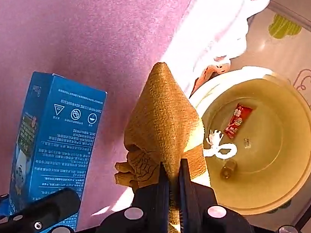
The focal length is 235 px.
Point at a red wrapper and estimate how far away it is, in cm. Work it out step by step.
Position in the image: (238, 120)
Edge pixels: (228, 137), (245, 106)
Size in pixels = sqrt((245 - 228)^2 + (137 - 106)^2) = 35 px
Physical size ≈ 10.5 cm
Distance from the camera = focal length * physical size / size in pixels = 235 * 10.5 / 35 = 70.5 cm
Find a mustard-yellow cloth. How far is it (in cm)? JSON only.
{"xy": [164, 120], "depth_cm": 12.8}
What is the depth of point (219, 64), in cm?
52.9
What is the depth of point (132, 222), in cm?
7.4
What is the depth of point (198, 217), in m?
0.081
